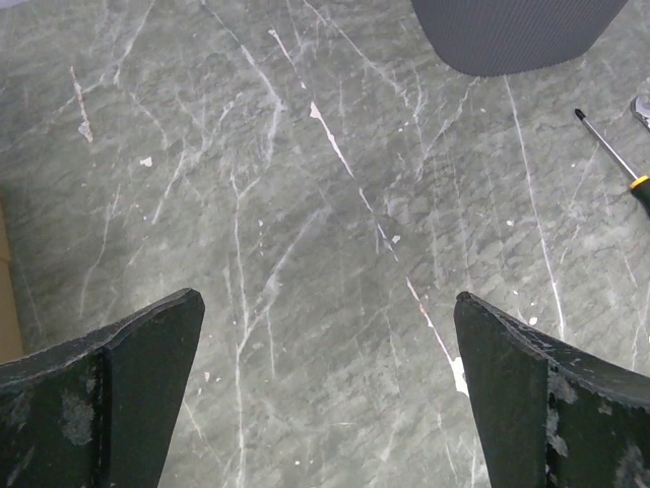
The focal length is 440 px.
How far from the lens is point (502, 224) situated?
16.27 inches

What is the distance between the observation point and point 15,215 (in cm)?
43.0

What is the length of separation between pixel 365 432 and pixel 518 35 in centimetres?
39.8

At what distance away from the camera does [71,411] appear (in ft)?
0.27

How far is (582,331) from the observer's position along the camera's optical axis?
1.231ft

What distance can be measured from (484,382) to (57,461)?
0.10m

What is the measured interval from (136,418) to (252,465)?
276mm

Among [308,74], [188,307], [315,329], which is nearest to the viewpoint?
[188,307]

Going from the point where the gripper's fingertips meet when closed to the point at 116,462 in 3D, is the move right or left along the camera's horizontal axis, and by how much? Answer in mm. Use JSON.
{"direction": "left", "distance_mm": 46}

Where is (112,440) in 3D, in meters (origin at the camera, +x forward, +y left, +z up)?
(0.094, 0.045, -0.042)

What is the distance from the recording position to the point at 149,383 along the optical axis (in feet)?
0.36

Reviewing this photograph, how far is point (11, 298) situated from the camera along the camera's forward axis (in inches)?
15.08

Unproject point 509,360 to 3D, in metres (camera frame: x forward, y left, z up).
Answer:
(0.098, -0.042, -0.027)

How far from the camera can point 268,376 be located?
37.0cm

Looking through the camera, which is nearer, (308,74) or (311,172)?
(311,172)

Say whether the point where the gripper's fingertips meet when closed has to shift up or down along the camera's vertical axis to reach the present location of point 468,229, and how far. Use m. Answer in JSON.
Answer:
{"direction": "up", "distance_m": 0.032}

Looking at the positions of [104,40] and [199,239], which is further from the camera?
[104,40]

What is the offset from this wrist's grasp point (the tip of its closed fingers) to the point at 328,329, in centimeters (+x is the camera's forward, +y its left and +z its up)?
(23.3, -0.3, -5.6)

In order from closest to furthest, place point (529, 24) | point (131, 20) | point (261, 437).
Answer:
point (261, 437)
point (529, 24)
point (131, 20)

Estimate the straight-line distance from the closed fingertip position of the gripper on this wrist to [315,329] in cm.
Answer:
24.0

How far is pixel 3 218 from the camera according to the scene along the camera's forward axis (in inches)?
16.87

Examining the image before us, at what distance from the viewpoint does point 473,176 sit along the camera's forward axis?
433mm

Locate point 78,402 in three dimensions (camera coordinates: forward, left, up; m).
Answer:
(0.083, 0.046, -0.029)

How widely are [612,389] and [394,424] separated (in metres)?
0.31

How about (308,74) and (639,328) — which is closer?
(639,328)

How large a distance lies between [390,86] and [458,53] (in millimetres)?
79

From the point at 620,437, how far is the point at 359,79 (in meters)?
0.47
